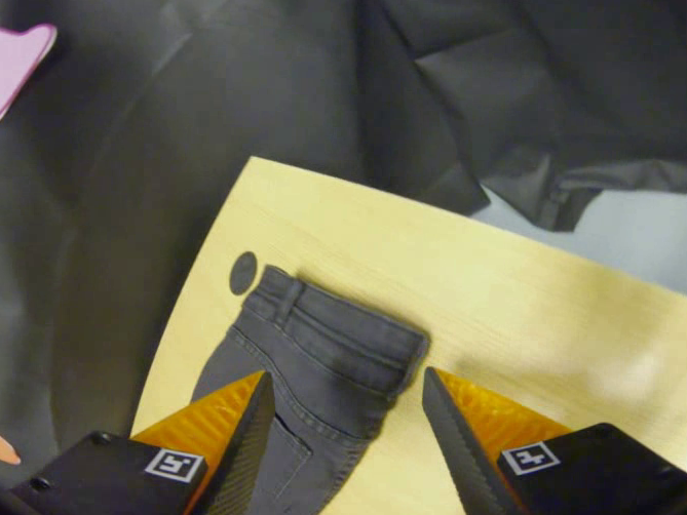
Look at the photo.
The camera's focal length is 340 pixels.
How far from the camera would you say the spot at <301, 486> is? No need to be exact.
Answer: It's about 20 centimeters away.
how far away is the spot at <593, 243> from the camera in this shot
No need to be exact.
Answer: Roughly 69 centimeters from the viewpoint.
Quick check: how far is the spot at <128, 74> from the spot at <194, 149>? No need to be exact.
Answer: Estimated: 17 centimeters.
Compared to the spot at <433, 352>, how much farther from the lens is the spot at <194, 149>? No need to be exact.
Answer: About 23 centimeters further away.
